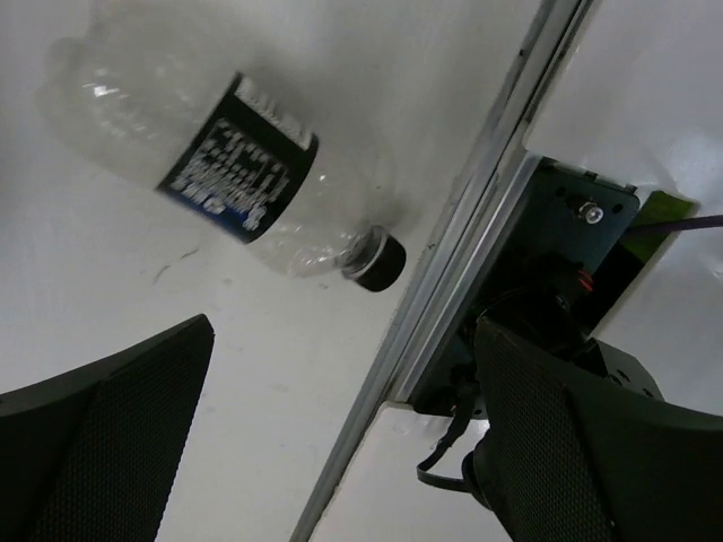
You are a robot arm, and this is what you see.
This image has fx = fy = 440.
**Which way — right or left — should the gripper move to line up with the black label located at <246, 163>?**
left

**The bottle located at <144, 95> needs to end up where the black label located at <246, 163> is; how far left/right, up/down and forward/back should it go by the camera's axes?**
right 0.038 m, down 0.025 m and back 0.001 m

